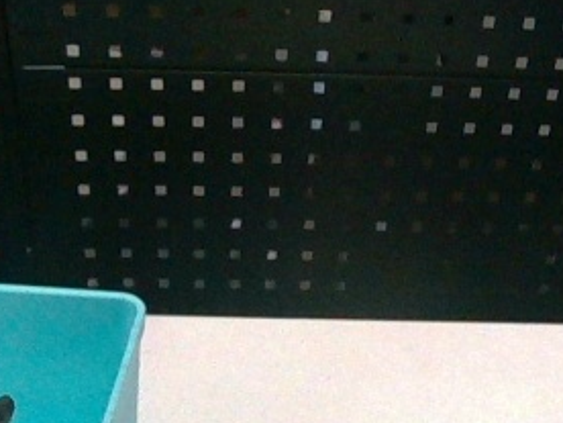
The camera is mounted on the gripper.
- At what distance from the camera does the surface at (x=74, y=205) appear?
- around 0.805 meters
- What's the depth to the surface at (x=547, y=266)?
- around 0.862 meters
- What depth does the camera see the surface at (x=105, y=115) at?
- around 0.764 meters
